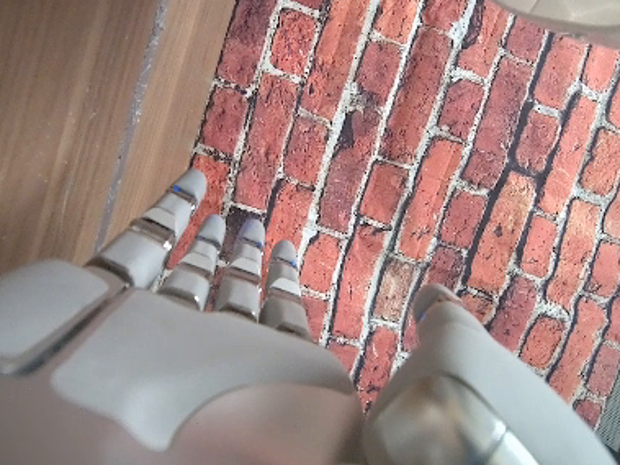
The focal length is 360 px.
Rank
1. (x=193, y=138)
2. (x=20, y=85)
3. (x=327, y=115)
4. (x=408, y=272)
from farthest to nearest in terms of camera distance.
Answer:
(x=408, y=272), (x=327, y=115), (x=193, y=138), (x=20, y=85)

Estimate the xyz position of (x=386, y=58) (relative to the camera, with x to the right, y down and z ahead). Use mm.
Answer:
(115, -246, 556)

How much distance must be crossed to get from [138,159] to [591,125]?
68.2 cm

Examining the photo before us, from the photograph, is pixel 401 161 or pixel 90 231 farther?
pixel 401 161

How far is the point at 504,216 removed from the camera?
611 mm

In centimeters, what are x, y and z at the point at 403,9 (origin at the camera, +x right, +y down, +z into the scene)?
(13.8, -31.1, 54.9)

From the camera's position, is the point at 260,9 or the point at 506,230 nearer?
the point at 260,9

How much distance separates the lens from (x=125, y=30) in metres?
0.211

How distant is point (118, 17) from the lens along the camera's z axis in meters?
0.199

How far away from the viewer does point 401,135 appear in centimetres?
57.6

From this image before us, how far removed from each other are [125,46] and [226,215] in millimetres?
336

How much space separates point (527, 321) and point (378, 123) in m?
0.401

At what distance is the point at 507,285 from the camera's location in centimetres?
62.9

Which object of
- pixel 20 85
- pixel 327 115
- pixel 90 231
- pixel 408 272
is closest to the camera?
pixel 20 85

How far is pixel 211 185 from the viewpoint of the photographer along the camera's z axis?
0.531 m

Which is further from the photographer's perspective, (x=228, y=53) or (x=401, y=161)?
(x=401, y=161)

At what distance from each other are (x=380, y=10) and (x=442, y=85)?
141mm

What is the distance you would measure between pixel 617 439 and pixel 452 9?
146.7 cm

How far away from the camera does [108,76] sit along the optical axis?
0.209 m

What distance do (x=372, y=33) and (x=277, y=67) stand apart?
0.152 m

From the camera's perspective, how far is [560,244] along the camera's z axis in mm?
632

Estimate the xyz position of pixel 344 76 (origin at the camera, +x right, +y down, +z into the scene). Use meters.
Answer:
(0.050, -0.220, 0.551)

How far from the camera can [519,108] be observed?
1.935 ft
